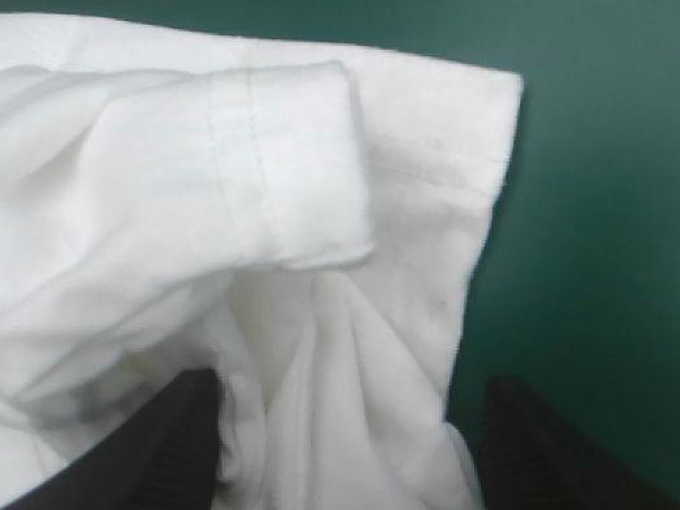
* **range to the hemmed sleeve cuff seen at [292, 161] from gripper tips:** 52 mm
